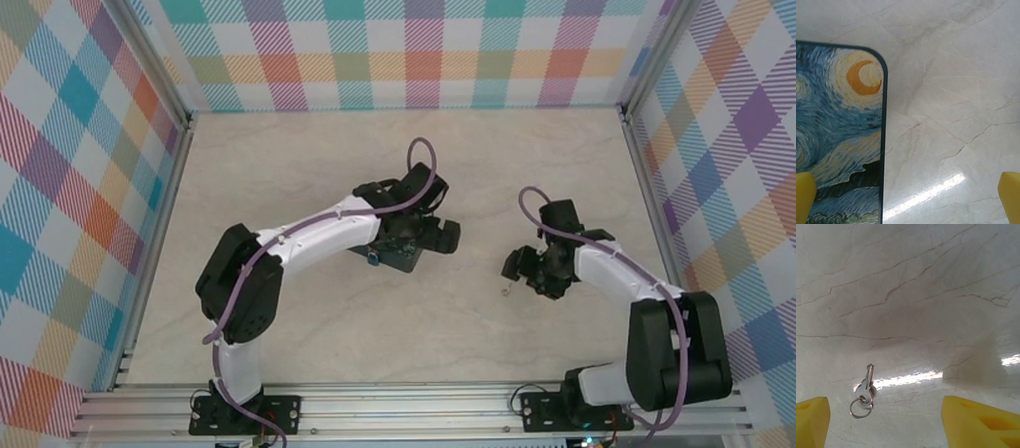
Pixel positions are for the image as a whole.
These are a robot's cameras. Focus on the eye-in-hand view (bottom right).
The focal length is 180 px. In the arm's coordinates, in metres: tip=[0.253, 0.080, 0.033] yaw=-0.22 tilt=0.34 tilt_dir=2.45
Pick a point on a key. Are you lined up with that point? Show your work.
Key: pixel (869, 382)
Going straight down, the gripper lands at: (896, 381)
Error right in the picture ≈ -0.019 m
Error up in the picture ≈ -0.004 m
Picture right, in the arm's axes = (cos(yaw), sin(yaw)) = (cos(-0.22), sin(-0.22)) = (0.976, -0.218)
Picture up, in the arm's axes = (-sin(yaw), cos(yaw)) = (0.218, 0.976)
Move = error right × picture right + error up × picture up = -0.019 × (0.976, -0.218) + (-0.004) × (0.218, 0.976) = (-0.019, 0.000) m
New position = tip + move = (0.253, 0.080) + (-0.019, 0.000) = (0.234, 0.080) m
Distance to move = √((-0.019)² + 0.000²) = 0.019 m
Lined up (within 0.02 m)? 0.019 < 0.02, so yes
